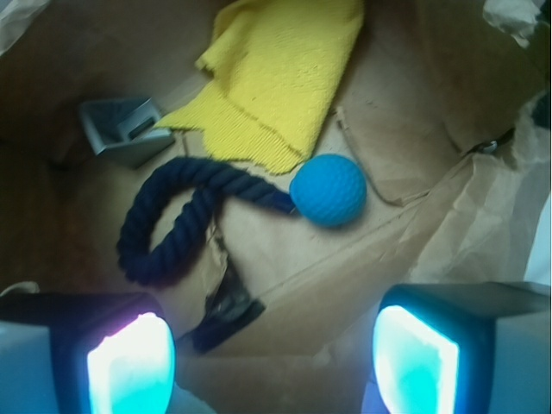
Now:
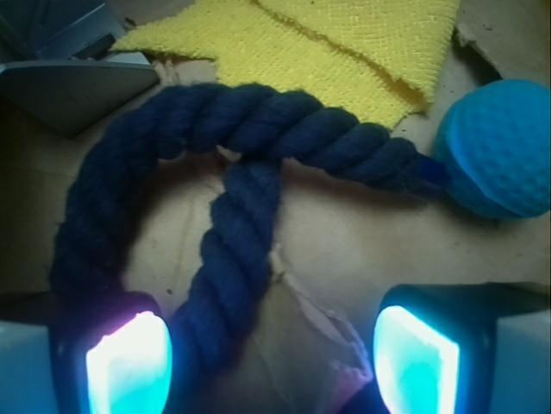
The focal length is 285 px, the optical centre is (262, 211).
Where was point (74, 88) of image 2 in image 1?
[134, 151]
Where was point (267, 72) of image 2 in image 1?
[227, 139]
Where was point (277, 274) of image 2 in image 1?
[207, 239]
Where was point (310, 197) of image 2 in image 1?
[240, 205]
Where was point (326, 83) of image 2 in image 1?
[256, 145]
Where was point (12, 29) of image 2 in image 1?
[104, 117]
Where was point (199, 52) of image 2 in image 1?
[196, 126]
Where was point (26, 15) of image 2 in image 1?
[110, 110]
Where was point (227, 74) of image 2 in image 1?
[207, 140]
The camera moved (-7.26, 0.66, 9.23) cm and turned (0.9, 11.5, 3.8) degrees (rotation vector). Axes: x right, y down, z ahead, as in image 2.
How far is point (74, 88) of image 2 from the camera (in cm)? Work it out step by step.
Same point in image 1: (134, 151)
Lens distortion: too large to triangulate
Depth by eye ~ 8.6 cm
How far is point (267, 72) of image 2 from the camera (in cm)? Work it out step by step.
Same point in image 1: (227, 139)
Lens distortion: small
Without the rotation = (227, 139) rotated by (-0.9, -11.5, -3.8) degrees = (162, 145)
Shift in x = 162 - 267 = -105 px
Pixels from centre = 162 - 262 = -100 px
Depth = (focal length * move right - pixels from centre * move ahead) / shift = (285 * (-7.26) - (-100) * 9.23) / (-105) = (-2069.1 - (-923)) / (-105) = -1146.1 / (-105) = 10.9 cm
